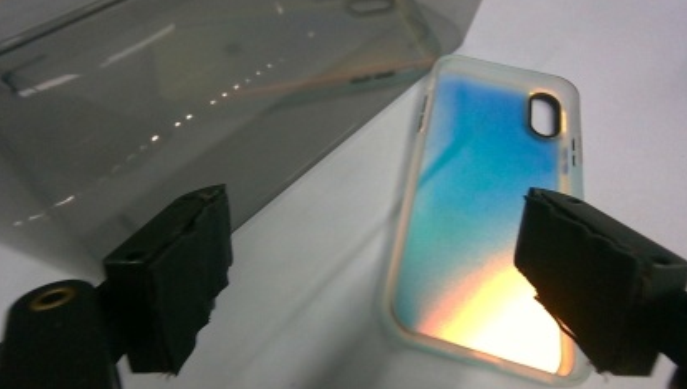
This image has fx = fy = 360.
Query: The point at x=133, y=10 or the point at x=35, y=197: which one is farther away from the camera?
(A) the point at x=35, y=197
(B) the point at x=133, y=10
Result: B
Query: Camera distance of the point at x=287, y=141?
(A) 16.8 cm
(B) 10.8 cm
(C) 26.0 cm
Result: A
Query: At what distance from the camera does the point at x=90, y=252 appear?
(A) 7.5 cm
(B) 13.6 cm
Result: B
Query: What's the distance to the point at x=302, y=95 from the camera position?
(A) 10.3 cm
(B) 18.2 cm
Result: B
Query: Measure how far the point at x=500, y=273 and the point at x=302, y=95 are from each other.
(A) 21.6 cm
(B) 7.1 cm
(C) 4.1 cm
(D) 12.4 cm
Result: D
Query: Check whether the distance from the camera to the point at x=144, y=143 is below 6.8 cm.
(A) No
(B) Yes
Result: A
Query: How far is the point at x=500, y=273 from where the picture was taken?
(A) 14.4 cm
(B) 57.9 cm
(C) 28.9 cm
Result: A
